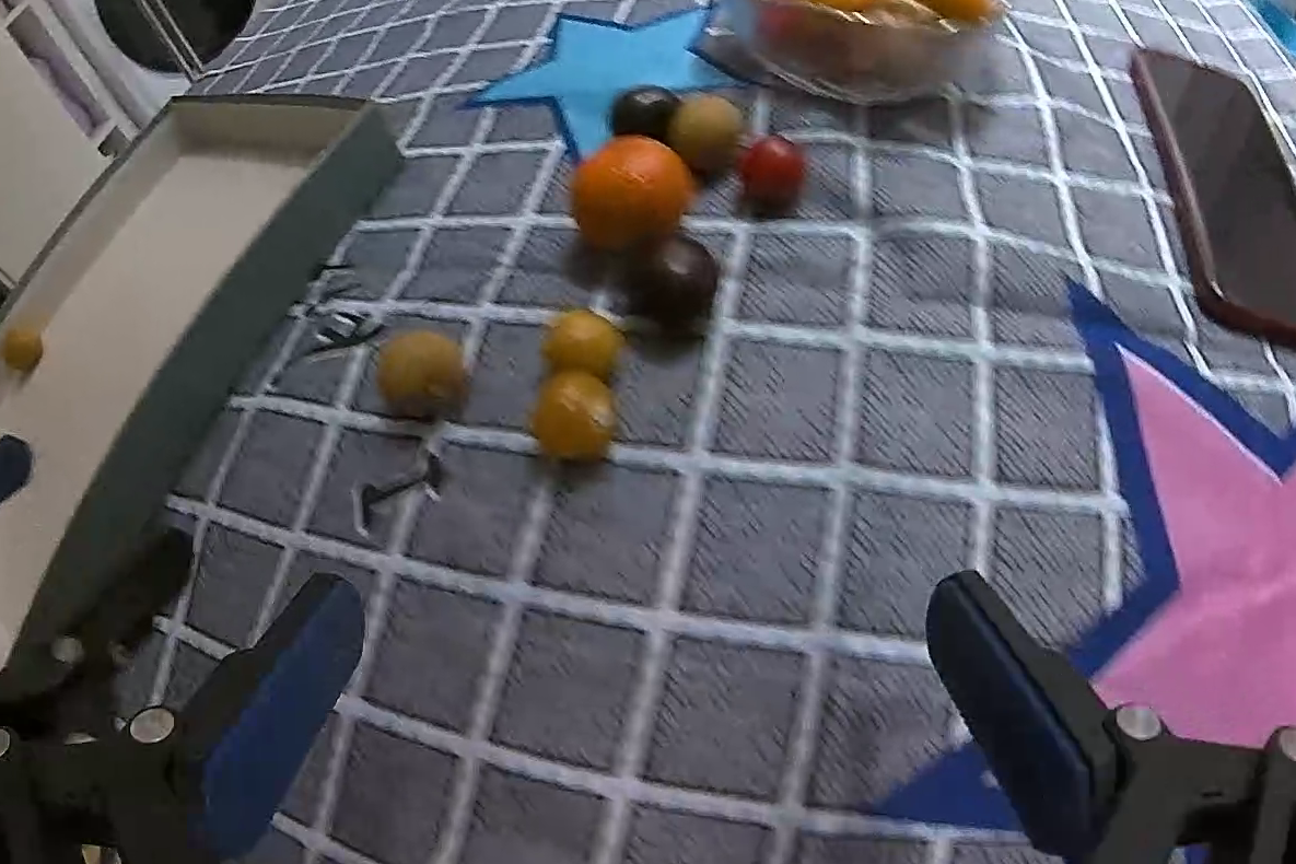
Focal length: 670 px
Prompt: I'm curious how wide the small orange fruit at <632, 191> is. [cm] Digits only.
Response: 3.7

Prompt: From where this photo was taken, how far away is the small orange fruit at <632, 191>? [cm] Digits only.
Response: 19.5

